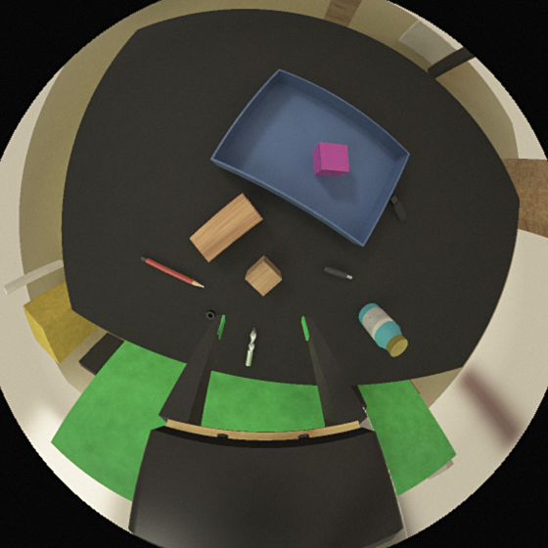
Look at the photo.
Q: Estimate depth: the block located at (226, 227). Give it in m.
A: Approximately 0.213 meters.
Q: Tell me how far into the scene point (342, 160) sits, measured from the camera. Give it in m.
A: Approximately 0.178 meters.
Q: Please tell me the depth of point (291, 312) as seen from the camera. Give it in m.
A: Approximately 0.280 meters.
Q: Is distance camera to the plug located at (337, 272) smaller than 0.2 meters? Return a boolean.
A: False
Q: Which sits closer to the camera, the pencil located at (169, 271) or the tray located at (289, 146), in this frame?
A: The tray.
Q: The bottle located at (383, 329) — depth? Give it in m.
A: Approximately 0.221 meters.
